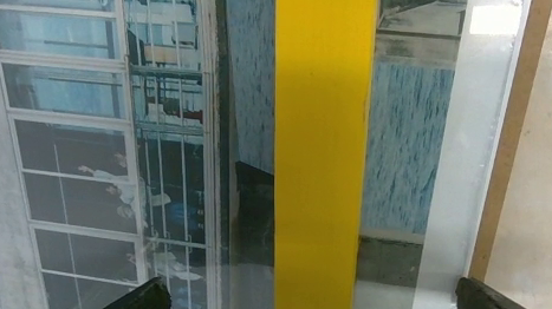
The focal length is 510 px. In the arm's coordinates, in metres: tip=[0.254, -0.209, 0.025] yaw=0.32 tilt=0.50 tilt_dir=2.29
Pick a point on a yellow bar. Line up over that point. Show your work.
Yellow bar: pixel (315, 181)
Where the gripper would land: (313, 292)
Error right in the image ≈ 0.003 m
Error up in the image ≈ 0.039 m
Image right, in the arm's axes = (cos(yaw), sin(yaw)) = (cos(0.32), sin(0.32)) = (0.949, 0.315)
Image up, in the arm's axes = (-sin(yaw), cos(yaw)) = (-0.315, 0.949)
Move = error right · image right + error up · image up = 0.003 · (0.949, 0.315) + 0.039 · (-0.315, 0.949) = (-0.009, 0.038) m
New position = tip + move = (0.254, -0.209) + (-0.009, 0.038) = (0.245, -0.171) m
Length of the move = √((-0.009)² + 0.038²) = 0.039 m
Lined up to begin with (within 0.02 m)? 0.039 ≥ 0.02, so no
